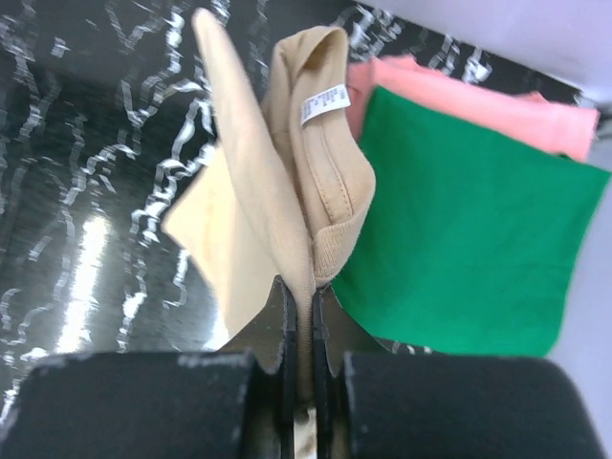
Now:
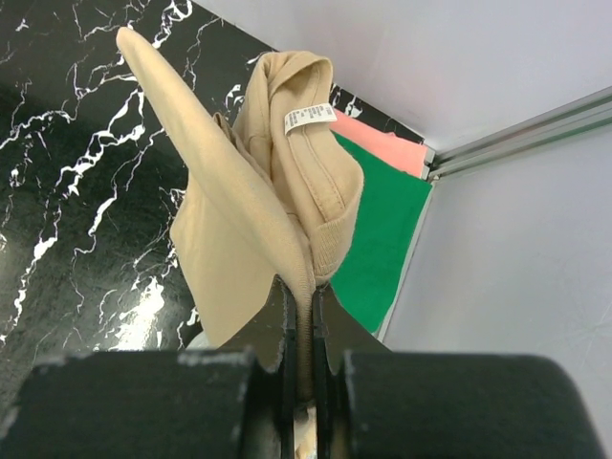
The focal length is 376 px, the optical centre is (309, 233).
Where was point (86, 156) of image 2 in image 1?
[155, 194]
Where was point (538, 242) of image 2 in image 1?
out of view
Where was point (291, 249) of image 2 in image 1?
moved
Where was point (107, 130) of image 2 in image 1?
[172, 158]
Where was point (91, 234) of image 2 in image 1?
[178, 283]
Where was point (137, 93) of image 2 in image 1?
[198, 103]
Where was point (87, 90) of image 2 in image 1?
[142, 112]
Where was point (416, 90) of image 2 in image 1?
[587, 28]
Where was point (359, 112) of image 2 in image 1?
[487, 72]
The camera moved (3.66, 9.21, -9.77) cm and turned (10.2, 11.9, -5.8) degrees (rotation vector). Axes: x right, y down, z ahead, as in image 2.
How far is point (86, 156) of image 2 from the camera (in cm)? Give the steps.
Same point in image 1: (155, 194)
Lens distortion: small
With the camera's turn undone = (155, 194) rotated by (-10.2, -11.9, 5.8) degrees = (57, 239)
Disparity in y = 239 − 156 = 83 px
Pixels from centre = 239 − 233 = 6 px
Depth = (focal length × move down − pixels from centre × move ahead) ÷ disparity = (376 × 9.21 − 6 × (-9.77)) ÷ 83 = (3462.96 − (-58.62)) ÷ 83 = 3521.58 ÷ 83 = 42.4 cm
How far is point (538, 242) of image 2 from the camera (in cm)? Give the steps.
Same point in image 1: out of view, so can't triangulate
Depth by eye ≈ 39.2 cm
